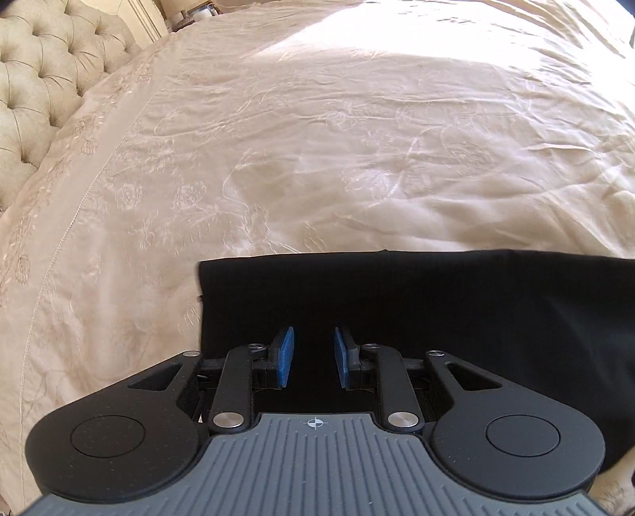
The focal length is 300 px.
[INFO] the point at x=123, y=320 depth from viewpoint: 273 mm
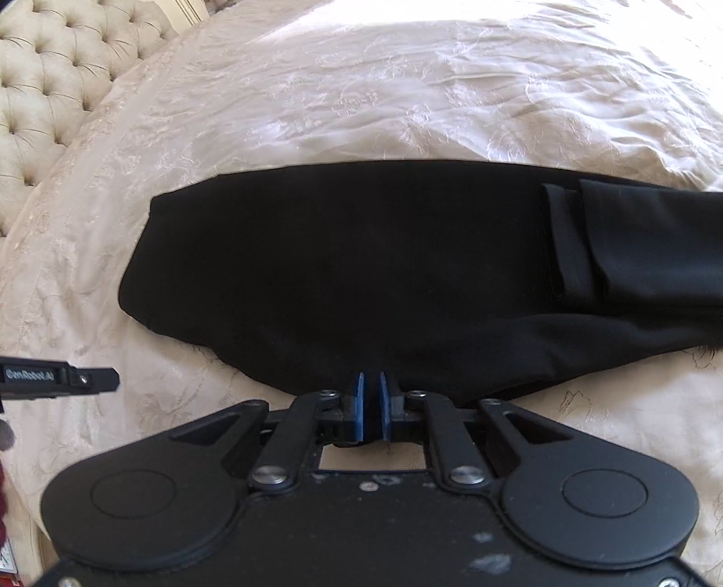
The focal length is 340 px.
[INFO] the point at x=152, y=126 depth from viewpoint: 511 mm
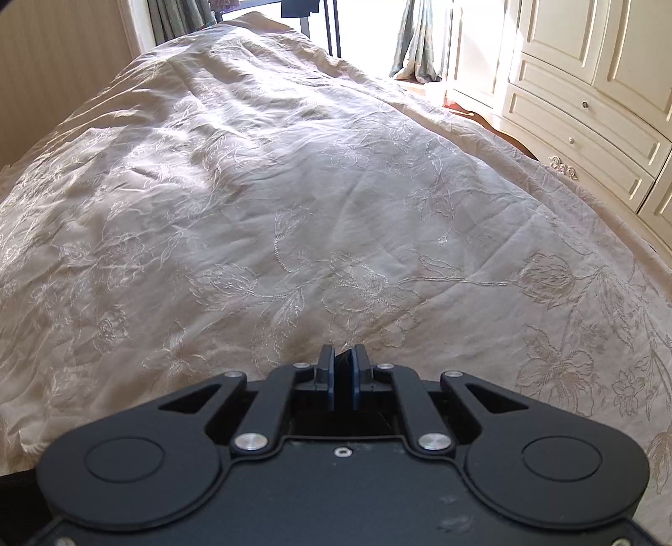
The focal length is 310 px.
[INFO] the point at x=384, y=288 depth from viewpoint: 245 mm
